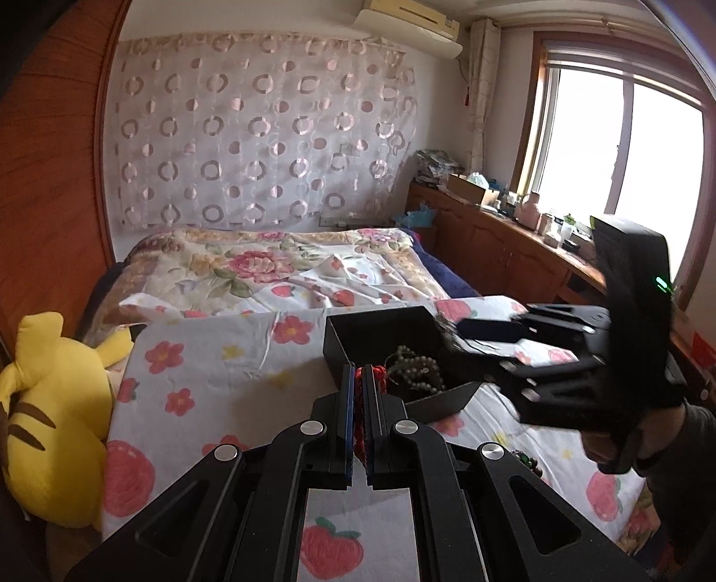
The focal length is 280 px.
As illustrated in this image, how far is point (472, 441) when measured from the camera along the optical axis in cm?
23.7

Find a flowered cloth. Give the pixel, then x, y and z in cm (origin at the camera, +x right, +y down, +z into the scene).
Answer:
(201, 372), at (-17.3, 8.8, 26.1)

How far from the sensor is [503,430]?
0.819ft

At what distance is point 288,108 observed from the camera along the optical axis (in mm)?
1559

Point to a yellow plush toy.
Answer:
(49, 412)

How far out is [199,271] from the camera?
90.5 centimetres

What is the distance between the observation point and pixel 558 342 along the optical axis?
0.16 meters

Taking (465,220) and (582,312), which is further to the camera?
(465,220)

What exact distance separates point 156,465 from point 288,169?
6.470 ft

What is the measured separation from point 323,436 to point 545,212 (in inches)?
74.41

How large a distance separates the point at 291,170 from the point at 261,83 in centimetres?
70.7

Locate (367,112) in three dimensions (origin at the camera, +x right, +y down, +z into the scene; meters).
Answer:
(0.070, -1.333, 1.751)

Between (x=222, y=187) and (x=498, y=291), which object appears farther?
(x=222, y=187)

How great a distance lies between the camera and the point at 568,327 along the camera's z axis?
0.15 m

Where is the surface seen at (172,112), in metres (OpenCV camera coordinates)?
(-1.219, -1.204, 1.230)

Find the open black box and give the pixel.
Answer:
(340,340)

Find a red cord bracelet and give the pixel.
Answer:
(379, 374)

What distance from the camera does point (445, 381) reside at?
29.3 cm

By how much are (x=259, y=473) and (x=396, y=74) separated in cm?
236.4

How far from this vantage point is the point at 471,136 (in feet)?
6.08

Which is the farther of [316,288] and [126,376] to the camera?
[316,288]
